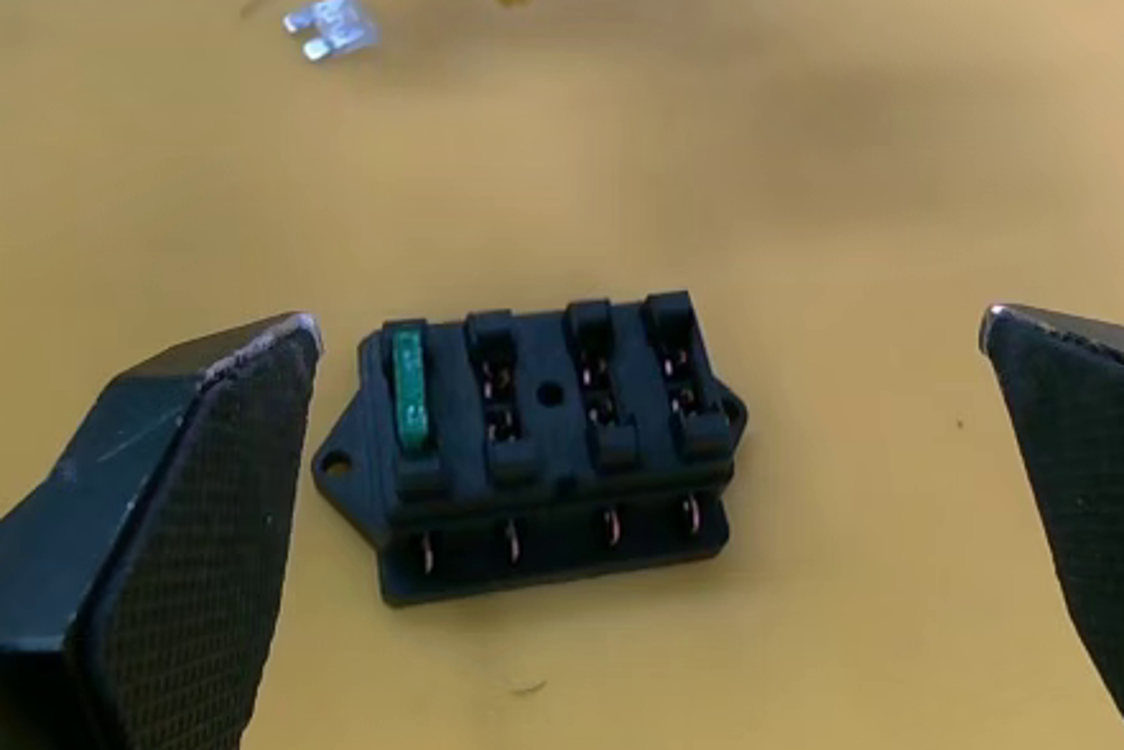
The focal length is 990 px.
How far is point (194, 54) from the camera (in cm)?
23.0
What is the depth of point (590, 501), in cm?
17.0
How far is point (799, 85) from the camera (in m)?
0.246
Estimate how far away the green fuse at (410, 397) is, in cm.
17.0
